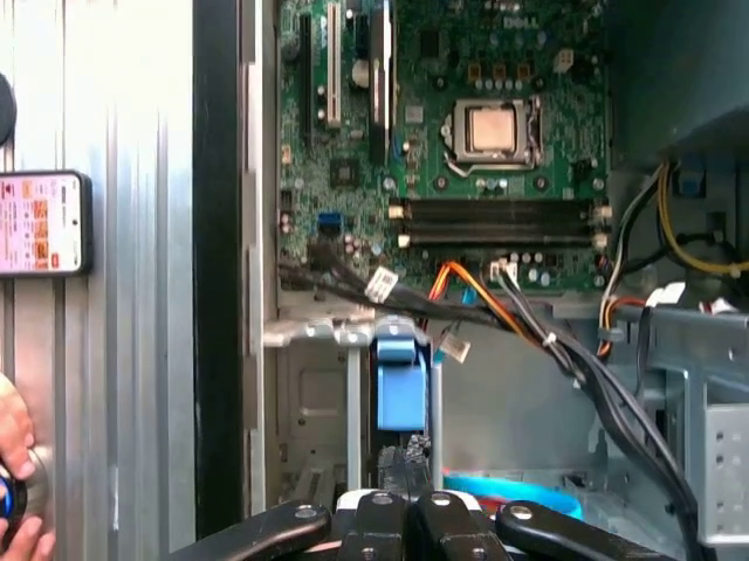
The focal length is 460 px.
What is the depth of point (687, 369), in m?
0.255
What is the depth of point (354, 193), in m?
0.339
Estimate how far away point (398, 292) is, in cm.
27.3
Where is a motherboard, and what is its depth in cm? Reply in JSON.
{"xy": [442, 122], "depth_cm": 34.1}
